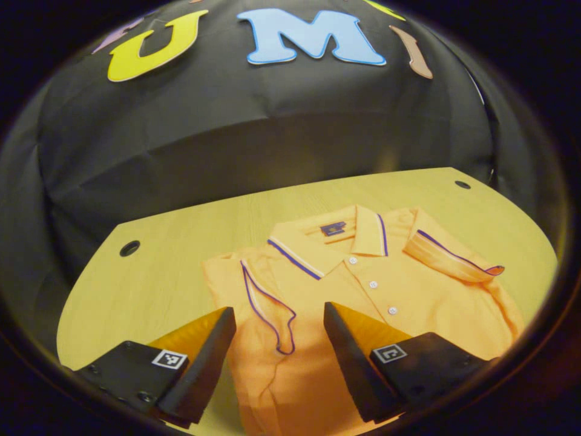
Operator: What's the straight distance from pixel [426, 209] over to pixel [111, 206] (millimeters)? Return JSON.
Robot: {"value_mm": 869}
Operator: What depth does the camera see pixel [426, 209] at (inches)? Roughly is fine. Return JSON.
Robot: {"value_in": 13}
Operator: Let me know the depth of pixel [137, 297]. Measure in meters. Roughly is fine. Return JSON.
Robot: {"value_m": 0.19}
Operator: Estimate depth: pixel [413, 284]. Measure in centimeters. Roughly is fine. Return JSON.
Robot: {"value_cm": 18}
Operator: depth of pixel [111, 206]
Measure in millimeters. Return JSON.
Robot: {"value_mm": 434}
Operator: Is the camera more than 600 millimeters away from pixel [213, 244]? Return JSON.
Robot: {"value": false}
